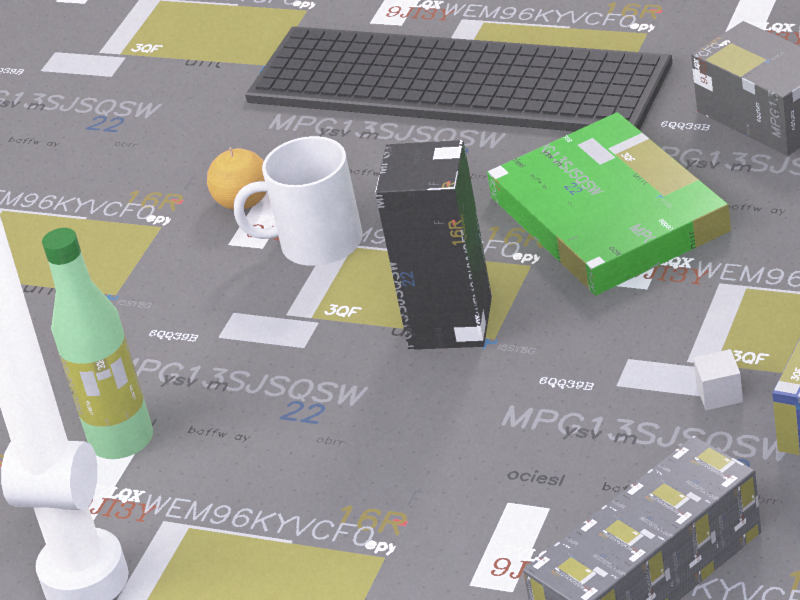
1. quick check: the keyboard near 459,79 or the box near 434,244 closer to cam?
the box
2. What depth does the camera see the point at 690,574 at? Round it.
7 feet
3. Not the pixel distance, the real one: how far is the bottle near 95,354 from the box near 434,244? Round it.
1 foot
4. How far away does the bottle near 95,354 sit from the point where this was shot? Round it.
7 feet
5. What's the length of the vector from the point at 715,454 to the keyboard near 459,79? Round it.
2 feet
